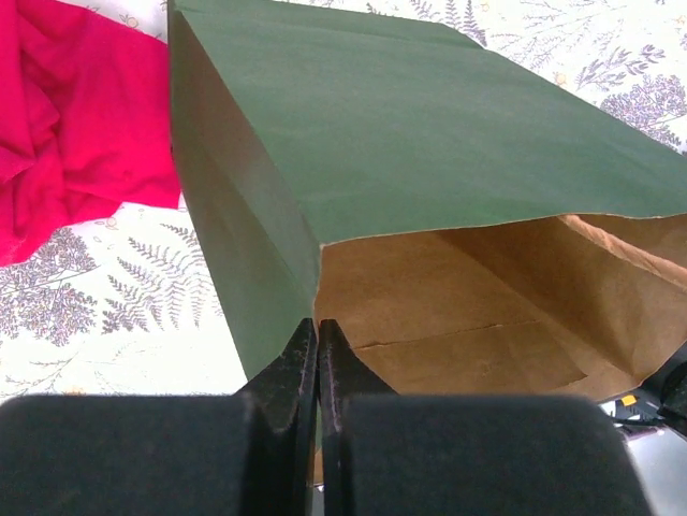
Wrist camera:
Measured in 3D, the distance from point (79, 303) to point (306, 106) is 321 mm.
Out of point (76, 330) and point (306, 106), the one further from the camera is point (76, 330).
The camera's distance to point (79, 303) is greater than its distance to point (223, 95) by 210 mm.
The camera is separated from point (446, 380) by 200 mm.
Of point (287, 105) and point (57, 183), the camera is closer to point (287, 105).
